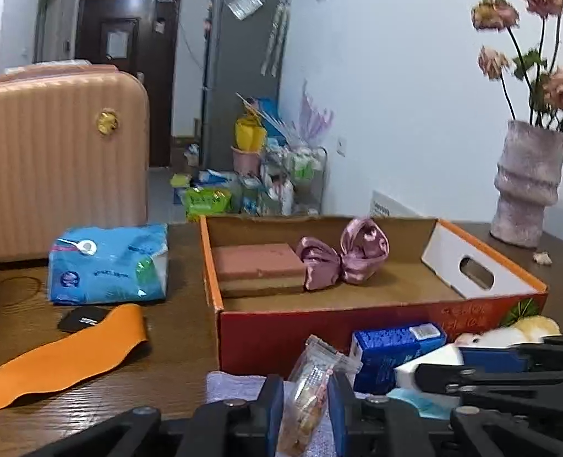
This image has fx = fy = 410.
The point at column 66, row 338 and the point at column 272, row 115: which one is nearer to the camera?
point at column 66, row 338
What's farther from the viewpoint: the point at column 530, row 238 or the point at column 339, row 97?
point at column 339, row 97
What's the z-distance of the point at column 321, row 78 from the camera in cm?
220.3
